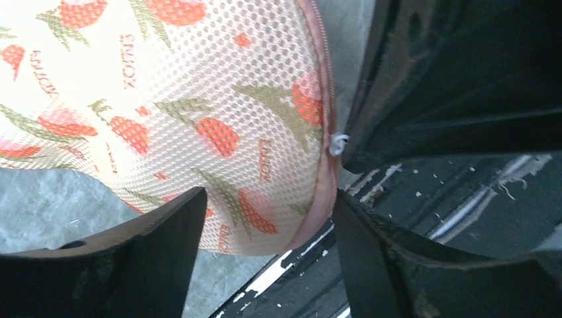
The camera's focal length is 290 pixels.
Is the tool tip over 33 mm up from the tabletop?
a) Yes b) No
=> a
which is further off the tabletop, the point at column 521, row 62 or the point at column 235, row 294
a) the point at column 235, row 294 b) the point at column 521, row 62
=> b
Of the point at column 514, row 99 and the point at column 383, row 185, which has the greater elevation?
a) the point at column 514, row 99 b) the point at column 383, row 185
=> a
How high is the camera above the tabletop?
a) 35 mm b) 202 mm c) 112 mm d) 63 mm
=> b
